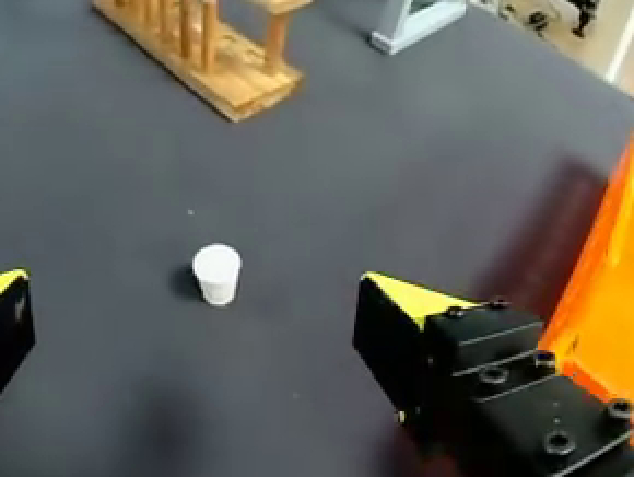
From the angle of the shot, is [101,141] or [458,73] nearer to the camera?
[101,141]

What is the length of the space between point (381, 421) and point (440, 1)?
1.451 ft

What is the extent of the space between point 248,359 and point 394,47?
1.009 feet

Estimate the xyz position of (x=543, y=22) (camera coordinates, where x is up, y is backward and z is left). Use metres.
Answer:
(1.175, -2.407, -1.487)

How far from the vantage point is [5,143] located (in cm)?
25.8

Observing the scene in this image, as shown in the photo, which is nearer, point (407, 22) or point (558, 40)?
point (407, 22)

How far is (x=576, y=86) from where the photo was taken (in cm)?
41.9

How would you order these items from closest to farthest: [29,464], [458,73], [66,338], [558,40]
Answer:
[29,464], [66,338], [458,73], [558,40]

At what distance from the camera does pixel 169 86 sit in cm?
32.3

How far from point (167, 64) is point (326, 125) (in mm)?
138

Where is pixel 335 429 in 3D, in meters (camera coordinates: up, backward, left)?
(-0.087, -0.198, -0.013)

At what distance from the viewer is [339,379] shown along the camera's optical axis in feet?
0.70

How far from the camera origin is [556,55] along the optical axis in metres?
0.46

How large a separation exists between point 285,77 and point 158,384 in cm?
23.3

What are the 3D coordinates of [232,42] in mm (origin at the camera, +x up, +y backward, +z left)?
(160, -350, 66)

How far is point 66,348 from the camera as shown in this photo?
19.3cm

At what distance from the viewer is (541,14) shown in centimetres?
242.6

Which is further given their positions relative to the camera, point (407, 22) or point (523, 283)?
point (407, 22)

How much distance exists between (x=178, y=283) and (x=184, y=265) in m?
0.01

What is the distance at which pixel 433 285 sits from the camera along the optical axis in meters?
0.25

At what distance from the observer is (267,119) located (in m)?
0.32

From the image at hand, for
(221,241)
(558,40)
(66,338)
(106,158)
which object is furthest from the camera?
(558,40)

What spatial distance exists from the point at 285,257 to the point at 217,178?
69 millimetres
